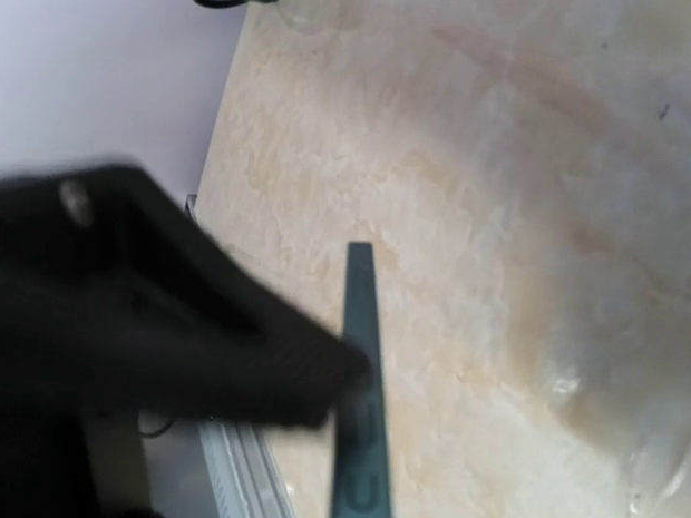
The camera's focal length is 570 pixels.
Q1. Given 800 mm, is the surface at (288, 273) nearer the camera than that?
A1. yes

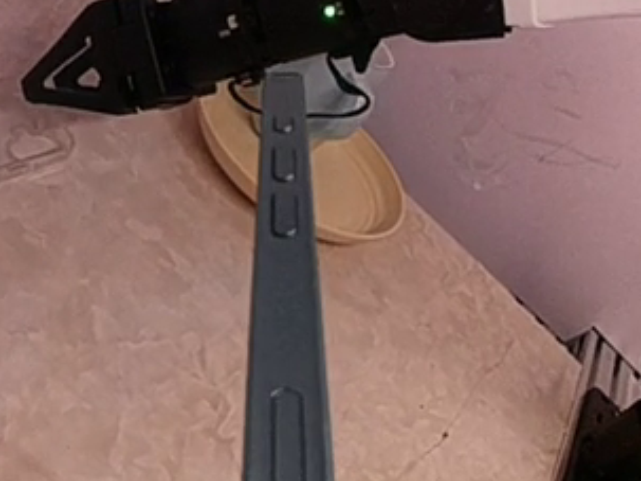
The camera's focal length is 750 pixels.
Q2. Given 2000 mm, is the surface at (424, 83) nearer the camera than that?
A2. yes

